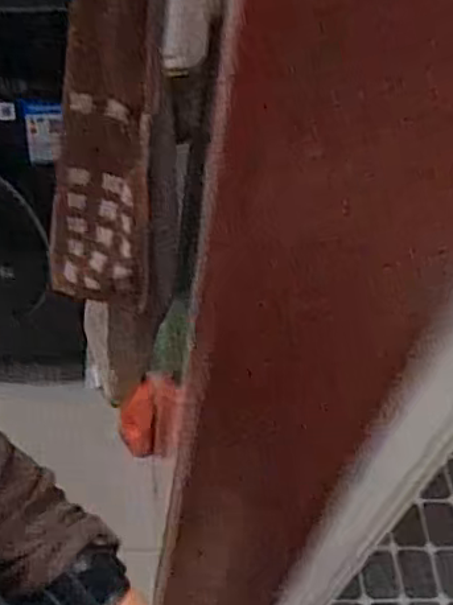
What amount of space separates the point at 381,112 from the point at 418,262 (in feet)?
0.603

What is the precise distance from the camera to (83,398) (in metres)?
1.385

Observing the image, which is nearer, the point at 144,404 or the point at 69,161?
the point at 69,161

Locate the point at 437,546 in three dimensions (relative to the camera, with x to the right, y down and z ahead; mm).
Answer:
(387, 449, 1369)

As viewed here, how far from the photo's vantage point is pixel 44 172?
1083 mm

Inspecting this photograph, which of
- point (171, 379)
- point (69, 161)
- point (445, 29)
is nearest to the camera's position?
point (445, 29)

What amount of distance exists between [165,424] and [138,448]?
81mm

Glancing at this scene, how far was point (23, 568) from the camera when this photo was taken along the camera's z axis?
40.2 centimetres

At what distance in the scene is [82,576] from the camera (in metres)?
0.410

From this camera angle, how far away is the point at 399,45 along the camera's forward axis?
0.372 meters

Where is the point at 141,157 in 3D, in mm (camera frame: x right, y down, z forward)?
(-70, -119, 610)

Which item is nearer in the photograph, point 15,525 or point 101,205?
point 15,525

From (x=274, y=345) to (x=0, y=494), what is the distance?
1.265ft

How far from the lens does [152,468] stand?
1.368 metres

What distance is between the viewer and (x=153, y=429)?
1349mm

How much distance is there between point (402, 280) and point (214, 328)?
0.221m

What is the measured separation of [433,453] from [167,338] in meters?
0.781

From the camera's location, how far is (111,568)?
0.417 meters

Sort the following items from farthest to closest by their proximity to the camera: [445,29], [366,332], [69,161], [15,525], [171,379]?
[171,379] > [366,332] > [69,161] > [15,525] > [445,29]

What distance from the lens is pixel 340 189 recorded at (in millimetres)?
528

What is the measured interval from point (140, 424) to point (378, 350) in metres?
0.720

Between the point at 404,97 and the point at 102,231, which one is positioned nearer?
the point at 404,97

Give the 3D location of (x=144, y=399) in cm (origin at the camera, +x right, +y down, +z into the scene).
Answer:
(-15.0, 17.7, 132.8)
